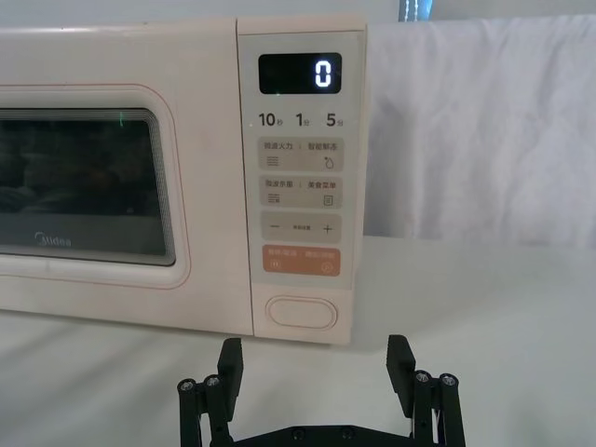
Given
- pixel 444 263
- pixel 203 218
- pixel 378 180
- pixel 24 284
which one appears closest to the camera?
pixel 203 218

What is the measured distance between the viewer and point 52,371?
11.32 inches

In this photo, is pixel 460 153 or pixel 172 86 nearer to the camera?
pixel 172 86

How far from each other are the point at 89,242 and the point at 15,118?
108 millimetres

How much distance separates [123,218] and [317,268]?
0.529ft

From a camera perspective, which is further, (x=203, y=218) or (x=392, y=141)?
(x=392, y=141)

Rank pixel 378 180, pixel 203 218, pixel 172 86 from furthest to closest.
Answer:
pixel 378 180 > pixel 203 218 > pixel 172 86

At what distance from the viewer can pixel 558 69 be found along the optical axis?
0.51 metres

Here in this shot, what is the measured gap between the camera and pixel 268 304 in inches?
11.56

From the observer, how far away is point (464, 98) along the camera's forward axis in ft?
1.78

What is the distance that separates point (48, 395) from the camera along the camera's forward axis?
26.5 cm

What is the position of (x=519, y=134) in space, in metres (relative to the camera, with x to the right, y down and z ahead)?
(0.333, -0.137, 0.545)

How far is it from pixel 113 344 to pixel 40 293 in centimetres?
8.5

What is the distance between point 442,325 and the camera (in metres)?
0.35

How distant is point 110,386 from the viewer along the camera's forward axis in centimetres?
27.3

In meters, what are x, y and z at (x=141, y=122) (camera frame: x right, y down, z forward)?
(-0.112, -0.074, 0.261)

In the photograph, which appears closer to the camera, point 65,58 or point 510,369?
point 65,58

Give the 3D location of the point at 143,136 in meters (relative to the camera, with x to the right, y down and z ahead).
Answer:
(-0.111, -0.065, 0.265)

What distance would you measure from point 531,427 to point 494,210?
414 mm

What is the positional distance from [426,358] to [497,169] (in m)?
0.39

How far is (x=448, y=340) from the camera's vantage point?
0.33m

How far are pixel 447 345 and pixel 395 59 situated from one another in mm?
418

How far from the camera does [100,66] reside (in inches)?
9.77
